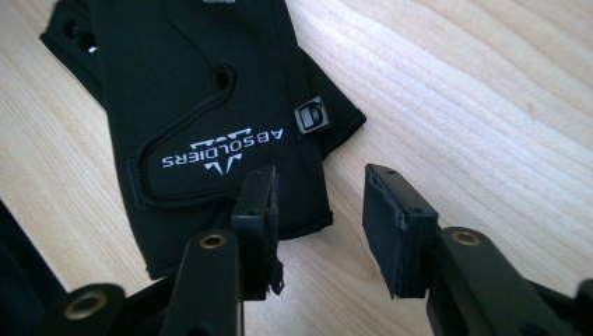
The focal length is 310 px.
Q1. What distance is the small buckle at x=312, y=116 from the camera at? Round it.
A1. 0.12 m from the camera.

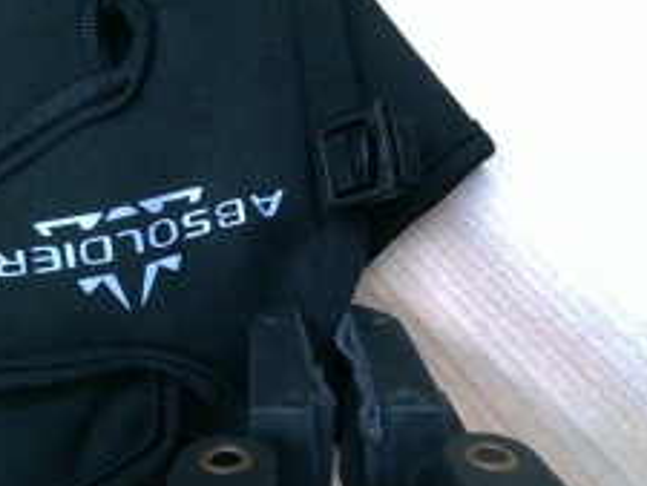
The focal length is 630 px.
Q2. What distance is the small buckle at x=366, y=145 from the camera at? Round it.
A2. 0.09 m from the camera.

